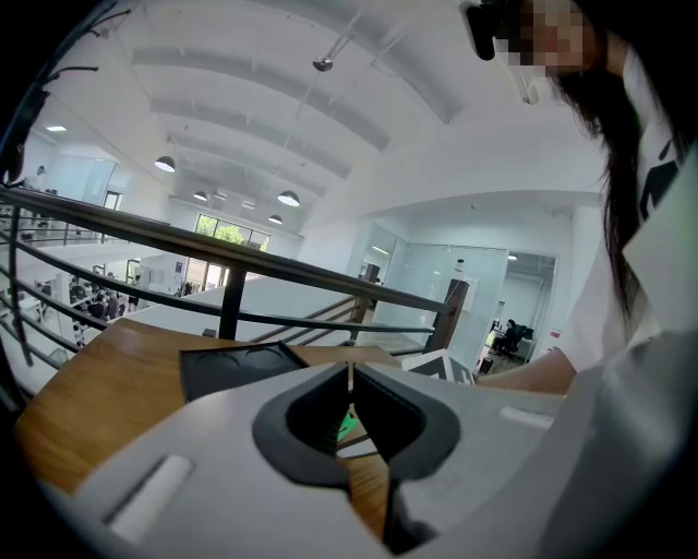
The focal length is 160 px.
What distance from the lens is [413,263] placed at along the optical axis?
3916 mm

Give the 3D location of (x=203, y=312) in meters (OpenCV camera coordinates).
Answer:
(-0.491, 0.102, 0.437)

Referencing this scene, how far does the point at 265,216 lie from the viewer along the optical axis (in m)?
4.675

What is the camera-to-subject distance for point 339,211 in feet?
11.801

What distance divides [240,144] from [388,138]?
334.1cm

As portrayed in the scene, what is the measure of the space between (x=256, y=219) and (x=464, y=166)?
17.462 ft

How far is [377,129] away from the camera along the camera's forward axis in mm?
2267

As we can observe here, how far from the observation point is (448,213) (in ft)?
9.511

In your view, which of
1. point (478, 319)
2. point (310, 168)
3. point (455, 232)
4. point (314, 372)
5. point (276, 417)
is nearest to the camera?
point (276, 417)

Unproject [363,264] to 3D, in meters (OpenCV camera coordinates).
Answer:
(0.291, -0.394, 3.684)

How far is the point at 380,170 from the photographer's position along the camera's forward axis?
2639mm

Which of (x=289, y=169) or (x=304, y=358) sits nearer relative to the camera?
(x=304, y=358)

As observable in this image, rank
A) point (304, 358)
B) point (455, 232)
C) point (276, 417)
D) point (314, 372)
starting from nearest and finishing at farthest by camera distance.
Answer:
point (276, 417) < point (314, 372) < point (304, 358) < point (455, 232)

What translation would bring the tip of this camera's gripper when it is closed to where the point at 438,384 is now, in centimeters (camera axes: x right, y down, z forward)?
(3.5, -0.4, -4.3)

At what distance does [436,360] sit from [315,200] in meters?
5.424

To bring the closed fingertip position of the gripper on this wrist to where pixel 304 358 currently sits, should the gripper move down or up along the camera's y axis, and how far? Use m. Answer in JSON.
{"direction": "down", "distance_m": 0.188}

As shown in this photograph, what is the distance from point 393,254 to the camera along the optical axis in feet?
13.325

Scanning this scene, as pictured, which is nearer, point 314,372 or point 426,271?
point 314,372

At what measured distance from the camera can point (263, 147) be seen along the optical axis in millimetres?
2905

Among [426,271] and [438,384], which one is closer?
[438,384]

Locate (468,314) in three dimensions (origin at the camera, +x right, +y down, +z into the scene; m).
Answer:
(2.207, 0.615, 2.687)

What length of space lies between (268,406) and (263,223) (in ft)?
18.776

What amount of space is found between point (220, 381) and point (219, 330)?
0.352m

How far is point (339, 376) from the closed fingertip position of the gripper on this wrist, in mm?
25

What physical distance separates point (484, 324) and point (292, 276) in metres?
3.269

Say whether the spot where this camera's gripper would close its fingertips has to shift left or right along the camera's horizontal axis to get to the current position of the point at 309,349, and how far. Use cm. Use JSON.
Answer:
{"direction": "left", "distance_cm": 15.5}

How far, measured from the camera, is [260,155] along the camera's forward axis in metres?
3.145
